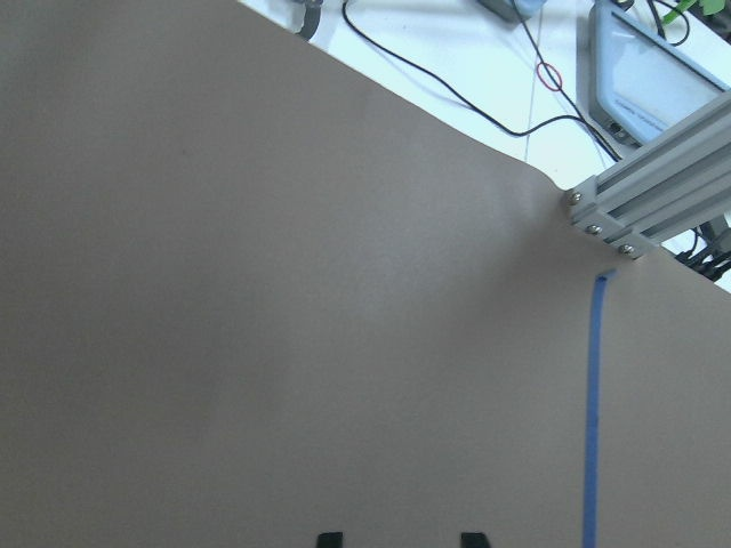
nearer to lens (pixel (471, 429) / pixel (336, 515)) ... Pixel (336, 515)
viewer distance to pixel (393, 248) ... 306 millimeters
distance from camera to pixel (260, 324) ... 254 millimeters
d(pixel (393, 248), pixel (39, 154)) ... 180 millimeters
